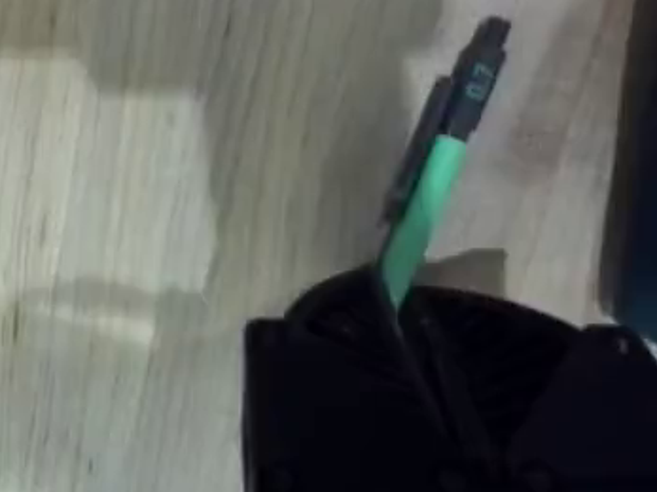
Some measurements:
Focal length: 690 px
[request] Give me the range from the camera to the green pen @ [432, 182]. Spell it out.
[reply] twenty centimetres
[request] I'd like the distance from the camera to the spot at [595, 318]. Spell it out.
[reply] twenty-three centimetres
[request] How far is the spot at [555, 417] located from the green pen @ [432, 182]? Spell it out.
[reply] eight centimetres
[request] Report the depth value at the spot at [17, 44]. Spell it out.
[reply] eighteen centimetres
